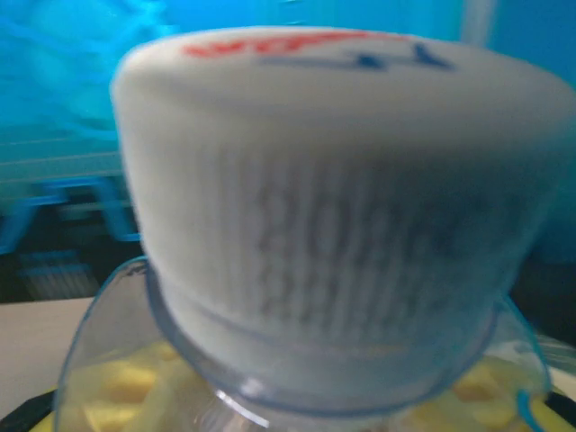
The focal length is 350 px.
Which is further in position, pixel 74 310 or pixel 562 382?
pixel 74 310

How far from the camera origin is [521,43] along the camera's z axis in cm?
45.1

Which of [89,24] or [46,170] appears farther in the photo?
[46,170]

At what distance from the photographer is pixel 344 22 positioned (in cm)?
52.8

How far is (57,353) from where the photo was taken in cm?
68.0

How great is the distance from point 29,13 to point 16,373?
619mm

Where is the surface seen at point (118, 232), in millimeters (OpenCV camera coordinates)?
(-356, 27, 730)

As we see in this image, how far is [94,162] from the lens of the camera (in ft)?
2.14

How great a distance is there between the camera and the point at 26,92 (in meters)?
0.59

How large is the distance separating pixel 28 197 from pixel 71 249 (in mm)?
133

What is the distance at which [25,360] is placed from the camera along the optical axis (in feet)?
2.20

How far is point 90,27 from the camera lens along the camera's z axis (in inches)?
21.31

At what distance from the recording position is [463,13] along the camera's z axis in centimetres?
49.3

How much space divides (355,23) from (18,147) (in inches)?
24.45

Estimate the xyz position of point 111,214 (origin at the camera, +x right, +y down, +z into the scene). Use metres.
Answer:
(-0.361, -0.010, 0.709)

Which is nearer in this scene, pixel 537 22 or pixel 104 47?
pixel 537 22

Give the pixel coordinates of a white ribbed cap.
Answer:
[342, 180]

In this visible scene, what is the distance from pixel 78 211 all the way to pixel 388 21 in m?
0.66
